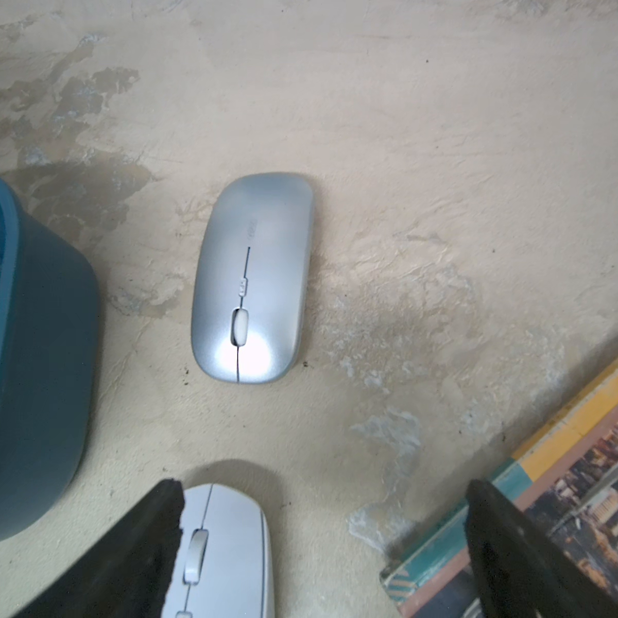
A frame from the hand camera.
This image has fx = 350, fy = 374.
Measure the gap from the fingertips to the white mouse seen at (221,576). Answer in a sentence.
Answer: From the end effector fingertips to the white mouse seen at (221,576) it is 7.4 cm.
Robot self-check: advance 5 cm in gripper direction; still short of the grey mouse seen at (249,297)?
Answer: Yes
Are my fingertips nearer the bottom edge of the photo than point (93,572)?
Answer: No.
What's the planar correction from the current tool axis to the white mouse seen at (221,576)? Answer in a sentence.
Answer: The in-plane displacement from the gripper axis to the white mouse seen at (221,576) amounts to 4.1 cm left and 6.0 cm down.
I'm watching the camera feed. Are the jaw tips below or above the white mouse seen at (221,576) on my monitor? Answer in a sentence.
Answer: The jaw tips appear above the white mouse seen at (221,576) in the image.
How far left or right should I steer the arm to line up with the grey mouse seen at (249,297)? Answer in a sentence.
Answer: In the left-right direction, the grey mouse seen at (249,297) is displaced from the claw by 3.8 cm left.
